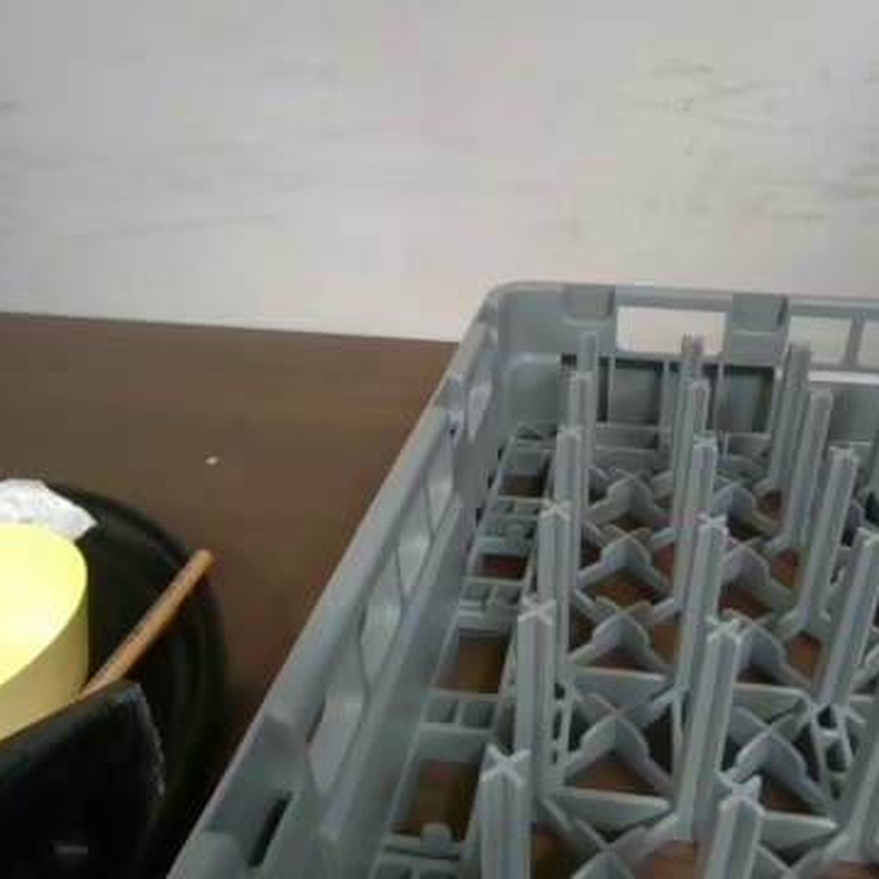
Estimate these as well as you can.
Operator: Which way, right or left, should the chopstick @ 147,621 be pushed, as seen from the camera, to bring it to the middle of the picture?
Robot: Right.
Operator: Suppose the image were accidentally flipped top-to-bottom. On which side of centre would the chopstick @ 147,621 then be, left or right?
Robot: Left.
